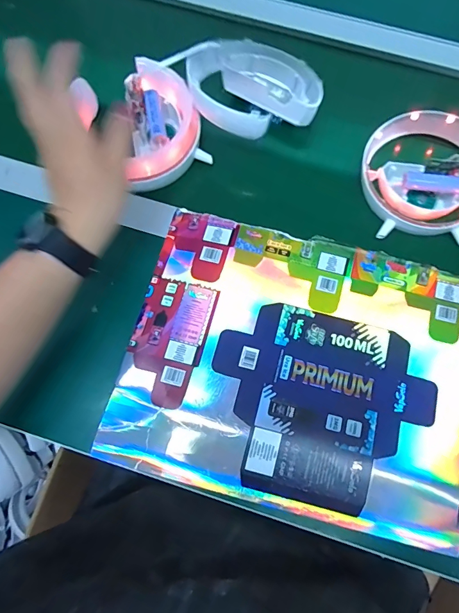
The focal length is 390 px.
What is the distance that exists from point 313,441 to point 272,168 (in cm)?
41.3

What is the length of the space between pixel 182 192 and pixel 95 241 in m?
0.22

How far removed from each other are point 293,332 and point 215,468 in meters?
0.16

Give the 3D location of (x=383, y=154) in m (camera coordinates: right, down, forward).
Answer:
(0.212, -0.208, 0.534)

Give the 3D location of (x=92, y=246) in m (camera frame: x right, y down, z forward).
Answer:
(-0.123, -0.053, 0.363)

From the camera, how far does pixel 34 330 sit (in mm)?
365

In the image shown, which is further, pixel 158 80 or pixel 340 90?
pixel 340 90

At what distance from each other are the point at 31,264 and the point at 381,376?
0.35 metres

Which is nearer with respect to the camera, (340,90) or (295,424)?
(295,424)

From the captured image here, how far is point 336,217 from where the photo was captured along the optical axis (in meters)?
0.66

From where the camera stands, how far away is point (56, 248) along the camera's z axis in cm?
34.3

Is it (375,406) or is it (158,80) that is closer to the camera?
(375,406)

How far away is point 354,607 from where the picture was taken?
0.27 m

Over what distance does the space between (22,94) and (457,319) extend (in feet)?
1.54

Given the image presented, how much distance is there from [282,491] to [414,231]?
32.7cm

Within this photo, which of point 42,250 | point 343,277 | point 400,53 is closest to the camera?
point 42,250

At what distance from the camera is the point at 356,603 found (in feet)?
0.93

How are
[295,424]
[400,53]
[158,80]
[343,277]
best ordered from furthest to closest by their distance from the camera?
[400,53], [158,80], [343,277], [295,424]

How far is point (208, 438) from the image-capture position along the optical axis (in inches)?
15.34

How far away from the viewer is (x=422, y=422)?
0.38 metres

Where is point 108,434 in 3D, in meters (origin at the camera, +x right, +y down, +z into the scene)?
(-0.122, 0.131, 0.397)

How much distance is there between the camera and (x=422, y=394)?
1.276 ft

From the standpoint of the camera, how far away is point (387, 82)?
0.85 m
